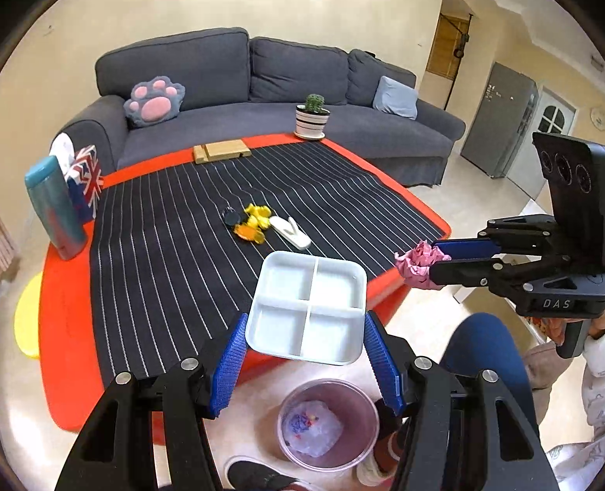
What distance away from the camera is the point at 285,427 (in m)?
0.479

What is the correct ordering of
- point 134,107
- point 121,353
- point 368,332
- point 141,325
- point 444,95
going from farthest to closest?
1. point 444,95
2. point 134,107
3. point 141,325
4. point 121,353
5. point 368,332

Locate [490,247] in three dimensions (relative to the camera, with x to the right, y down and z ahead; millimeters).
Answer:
(143, -1, 142)

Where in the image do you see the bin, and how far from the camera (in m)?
(328, 422), 0.501 m

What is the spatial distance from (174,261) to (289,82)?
1239 millimetres

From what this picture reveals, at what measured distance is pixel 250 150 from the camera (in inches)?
21.39

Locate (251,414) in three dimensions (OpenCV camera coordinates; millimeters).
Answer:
(-139, 453, 519)

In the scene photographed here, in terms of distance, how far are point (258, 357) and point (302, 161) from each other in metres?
0.431

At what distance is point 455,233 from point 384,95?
1.029 metres

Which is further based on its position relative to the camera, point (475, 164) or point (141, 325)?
point (475, 164)

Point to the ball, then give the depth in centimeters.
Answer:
(418, 261), 16.0 centimeters

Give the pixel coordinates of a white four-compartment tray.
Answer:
(307, 306)

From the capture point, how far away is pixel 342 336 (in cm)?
11.1

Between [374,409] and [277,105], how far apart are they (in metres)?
1.312

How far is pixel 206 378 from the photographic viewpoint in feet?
0.223

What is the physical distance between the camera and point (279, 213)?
0.373m

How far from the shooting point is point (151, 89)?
0.702 metres

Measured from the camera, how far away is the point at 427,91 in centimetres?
243.2

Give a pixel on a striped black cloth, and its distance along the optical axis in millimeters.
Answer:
[167,243], 294 millimeters

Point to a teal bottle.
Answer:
(55, 209)

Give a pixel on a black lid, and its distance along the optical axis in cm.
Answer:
[230, 217], 33.0 cm

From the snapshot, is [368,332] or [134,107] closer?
[368,332]

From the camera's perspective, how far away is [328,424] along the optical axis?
498 mm
